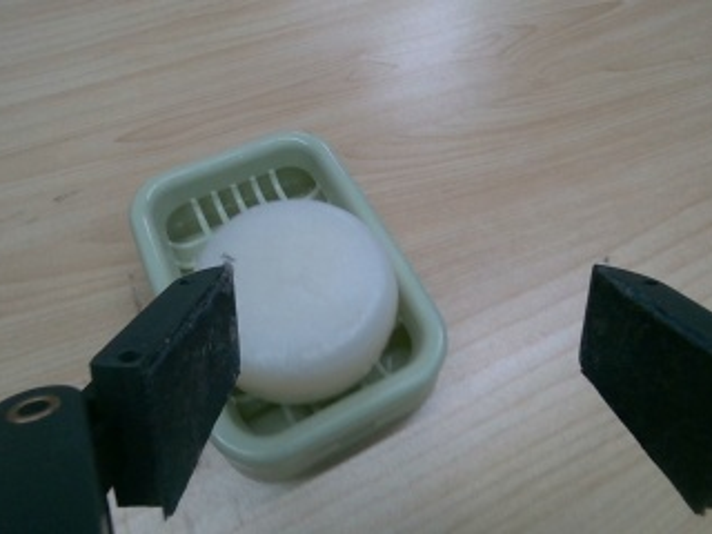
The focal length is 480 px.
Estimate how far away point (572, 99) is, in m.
0.270
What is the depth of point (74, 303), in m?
0.196
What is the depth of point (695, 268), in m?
0.218
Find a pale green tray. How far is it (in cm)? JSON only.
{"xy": [277, 439], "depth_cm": 14.2}
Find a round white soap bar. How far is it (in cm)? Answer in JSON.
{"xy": [314, 272], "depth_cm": 16.0}
